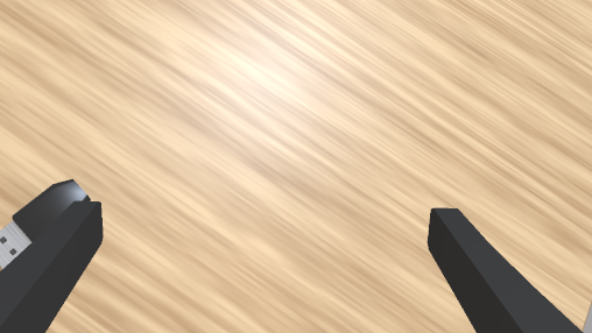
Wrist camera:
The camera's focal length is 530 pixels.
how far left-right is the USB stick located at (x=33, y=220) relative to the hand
left: 7.9 cm

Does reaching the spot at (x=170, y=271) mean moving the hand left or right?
left

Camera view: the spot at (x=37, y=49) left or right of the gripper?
left

